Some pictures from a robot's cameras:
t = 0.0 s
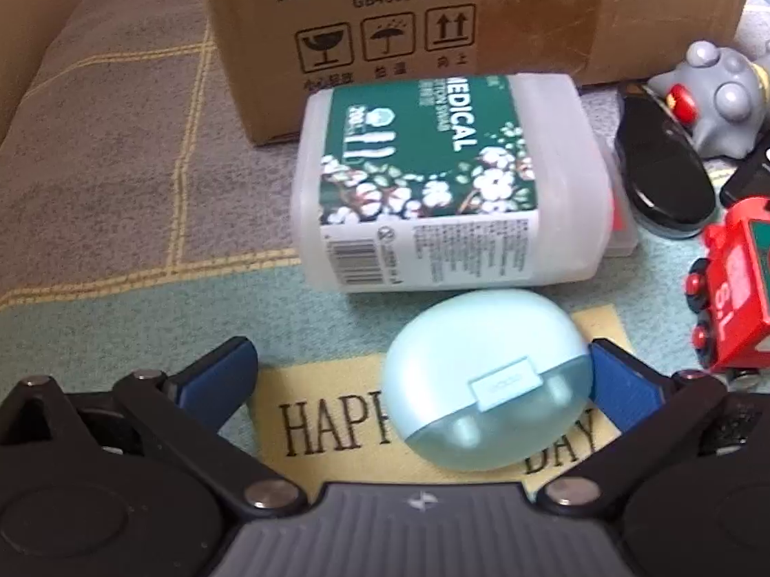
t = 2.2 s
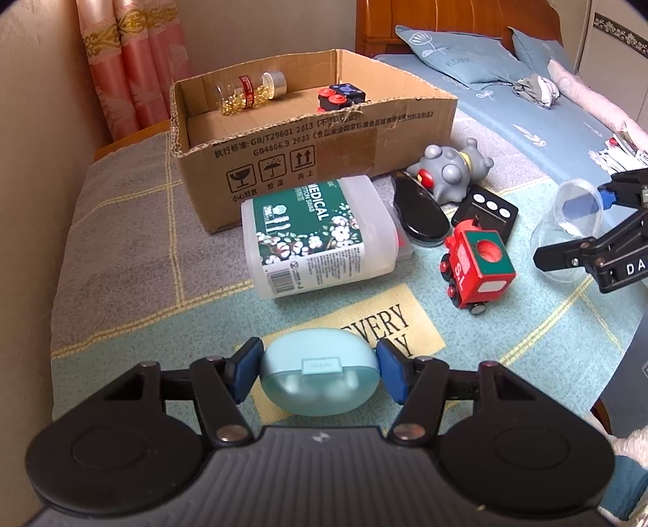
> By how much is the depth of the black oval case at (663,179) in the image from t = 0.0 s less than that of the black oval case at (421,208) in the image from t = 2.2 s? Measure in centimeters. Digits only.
4.5
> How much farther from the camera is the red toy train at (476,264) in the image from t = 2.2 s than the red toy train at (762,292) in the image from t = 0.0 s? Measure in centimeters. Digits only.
4.0
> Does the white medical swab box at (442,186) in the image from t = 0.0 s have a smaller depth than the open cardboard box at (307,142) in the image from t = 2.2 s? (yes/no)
yes
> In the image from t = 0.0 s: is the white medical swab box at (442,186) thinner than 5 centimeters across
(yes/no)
no
